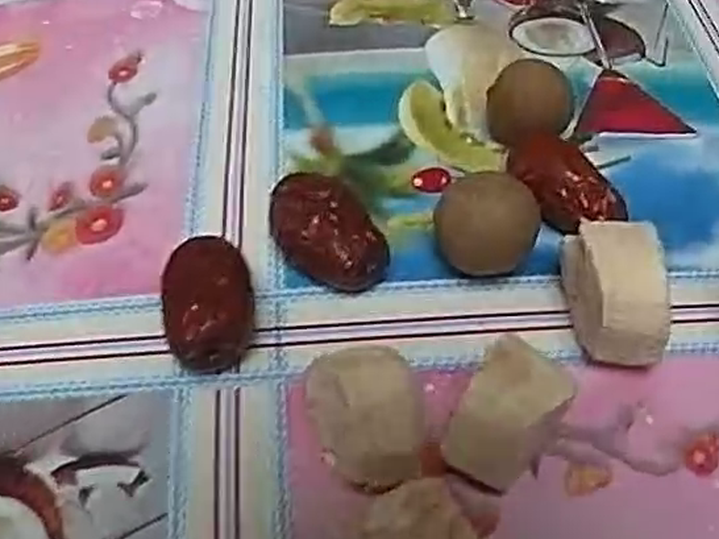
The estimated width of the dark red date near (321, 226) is 1.9 centimeters.
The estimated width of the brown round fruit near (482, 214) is 2.1 centimeters.
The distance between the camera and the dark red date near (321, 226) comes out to 15.9 centimeters.
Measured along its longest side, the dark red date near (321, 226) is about 2.9 centimeters.
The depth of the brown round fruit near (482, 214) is 15.5 centimeters.
